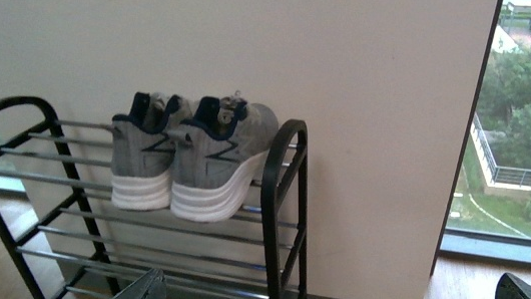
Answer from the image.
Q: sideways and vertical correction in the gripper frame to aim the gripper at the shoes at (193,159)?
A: 12.9 centimeters to the left / 12.4 centimeters down
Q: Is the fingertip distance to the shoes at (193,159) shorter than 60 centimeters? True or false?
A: true
